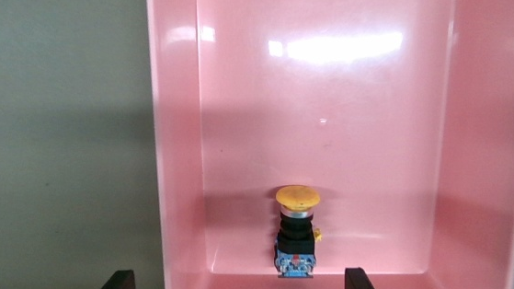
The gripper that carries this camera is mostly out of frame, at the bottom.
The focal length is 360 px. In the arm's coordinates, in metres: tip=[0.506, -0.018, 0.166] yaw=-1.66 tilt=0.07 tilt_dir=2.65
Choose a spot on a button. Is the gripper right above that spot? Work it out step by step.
Button: pixel (296, 236)
Going straight down, the gripper lands at: (256, 177)
Gap right in the image ≈ 0.036 m
Gap up in the image ≈ -0.047 m
Image right, in the arm's axes = (cos(yaw), sin(yaw)) = (cos(-1.66), sin(-1.66)) = (-0.089, -0.996)
Image up, in the arm's axes = (-sin(yaw), cos(yaw)) = (0.996, -0.089)
Move = gap right × image right + gap up × image up = 0.036 × (-0.089, -0.996) + (-0.047) × (0.996, -0.089) = (-0.050, -0.032) m
New position = tip + move = (0.506, -0.018) + (-0.050, -0.032) = (0.456, -0.050) m
Distance to move = √((-0.050)² + (-0.032)²) = 0.059 m
Lined up (within 0.02 m)? 0.059 ≥ 0.02, so no
